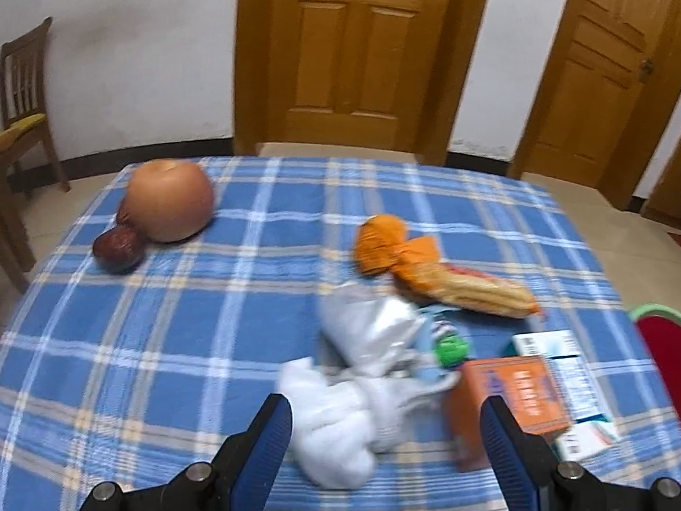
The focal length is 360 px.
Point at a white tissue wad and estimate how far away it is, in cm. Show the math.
Location: (370, 326)
Opposite edges: (341, 354), (385, 294)
Span in pixels = sqrt((385 - 341)^2 + (354 - 294)^2) = 74 px
Actual span ≈ 3.4 cm
Depth = focal length * actual span / span in pixels = 360 * 3.4 / 74 = 16.5 cm
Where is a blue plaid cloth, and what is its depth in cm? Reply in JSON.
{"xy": [125, 379], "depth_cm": 16.6}
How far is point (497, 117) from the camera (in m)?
1.419
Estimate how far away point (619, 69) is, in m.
1.359
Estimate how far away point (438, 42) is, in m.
1.290
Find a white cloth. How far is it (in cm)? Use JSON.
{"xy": [351, 420], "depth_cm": 14.4}
